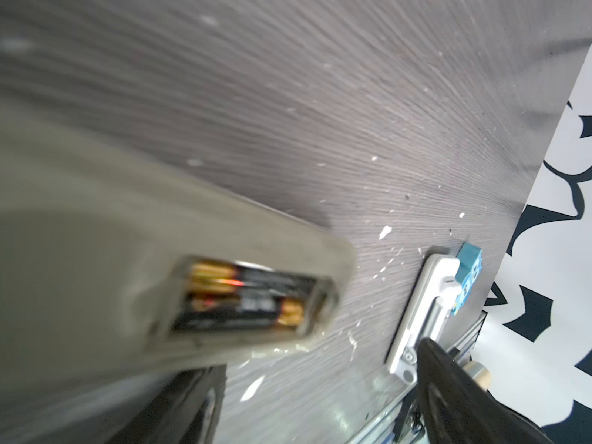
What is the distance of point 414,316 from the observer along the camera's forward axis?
0.21m

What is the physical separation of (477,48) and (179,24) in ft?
0.60

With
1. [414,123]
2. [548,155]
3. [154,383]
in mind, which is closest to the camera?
[154,383]

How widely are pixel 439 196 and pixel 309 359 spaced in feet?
0.48

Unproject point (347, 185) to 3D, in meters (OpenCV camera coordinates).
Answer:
(0.025, -0.016, 0.116)

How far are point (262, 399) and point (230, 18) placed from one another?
14.8cm

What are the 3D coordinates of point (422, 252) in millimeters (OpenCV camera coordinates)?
(107, 23, 200)

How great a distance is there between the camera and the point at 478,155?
0.21m

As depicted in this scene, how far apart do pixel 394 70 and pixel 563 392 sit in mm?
723

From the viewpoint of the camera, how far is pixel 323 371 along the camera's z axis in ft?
0.52

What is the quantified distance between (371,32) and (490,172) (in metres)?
0.24

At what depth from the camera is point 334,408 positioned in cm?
18.8

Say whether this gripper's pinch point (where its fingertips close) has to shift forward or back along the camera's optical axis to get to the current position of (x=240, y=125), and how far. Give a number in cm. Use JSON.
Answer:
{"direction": "back", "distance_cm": 1.9}

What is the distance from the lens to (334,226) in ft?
0.39

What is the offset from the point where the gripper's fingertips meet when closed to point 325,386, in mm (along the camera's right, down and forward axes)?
(12, 55, 73)

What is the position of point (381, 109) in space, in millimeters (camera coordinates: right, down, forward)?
(41, -50, 112)

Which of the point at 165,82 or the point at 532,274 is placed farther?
the point at 532,274

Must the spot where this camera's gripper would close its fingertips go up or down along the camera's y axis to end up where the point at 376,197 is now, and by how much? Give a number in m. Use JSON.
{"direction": "up", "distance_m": 0.060}

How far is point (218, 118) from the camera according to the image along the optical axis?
0.07m

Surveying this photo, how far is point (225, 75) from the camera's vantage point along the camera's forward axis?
0.07 meters

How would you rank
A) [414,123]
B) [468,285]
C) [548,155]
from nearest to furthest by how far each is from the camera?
[414,123] → [468,285] → [548,155]

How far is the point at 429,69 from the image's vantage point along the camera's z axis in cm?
12.4

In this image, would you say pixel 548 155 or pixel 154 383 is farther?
pixel 548 155

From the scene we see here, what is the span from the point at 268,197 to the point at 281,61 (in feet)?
0.14

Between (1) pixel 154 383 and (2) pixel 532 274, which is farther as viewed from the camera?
(2) pixel 532 274

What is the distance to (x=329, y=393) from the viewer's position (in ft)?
0.58

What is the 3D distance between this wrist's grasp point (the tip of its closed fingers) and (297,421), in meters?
0.09
